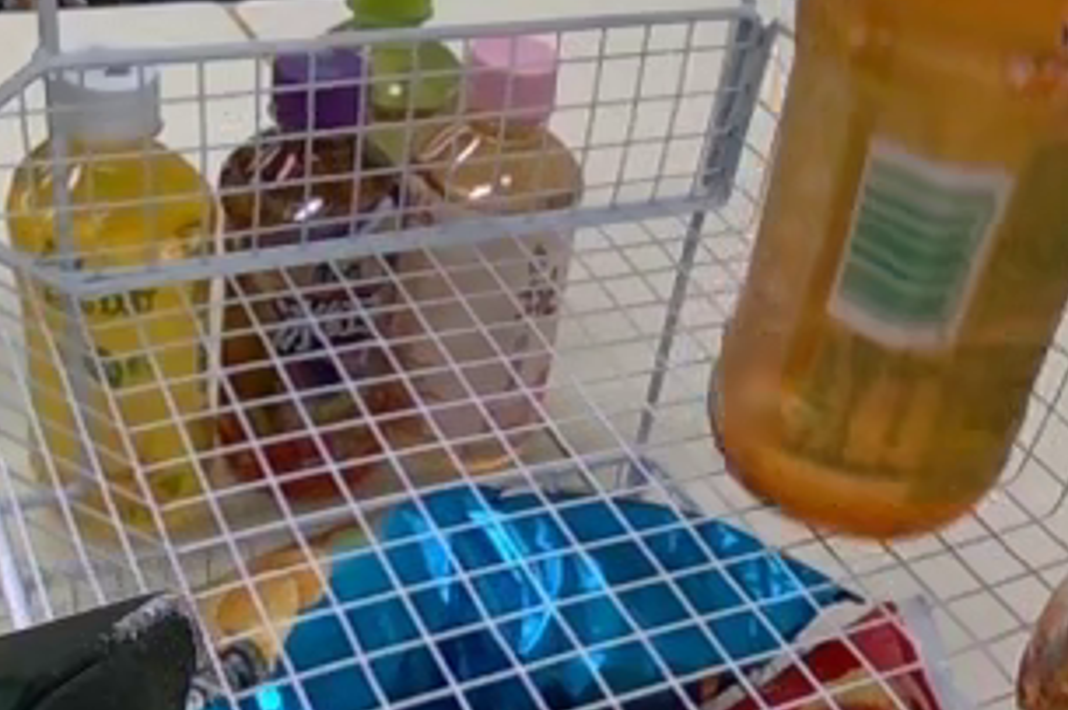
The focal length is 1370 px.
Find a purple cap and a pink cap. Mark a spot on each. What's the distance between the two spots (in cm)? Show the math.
Purple cap: at (320, 92), depth ~ 37.5 cm
Pink cap: at (505, 68), depth ~ 39.7 cm
Offset in the image plane ~ 5.2 cm
Depth offset = 39.7 - 37.5 = 2.2 cm
Total distance = sqrt(offset in the image plane**2 + depth offset**2) = sqrt(5.2**2 + 2.2**2) = 5.6 cm
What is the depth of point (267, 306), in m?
0.383
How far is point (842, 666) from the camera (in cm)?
34.1
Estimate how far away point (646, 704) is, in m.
0.318
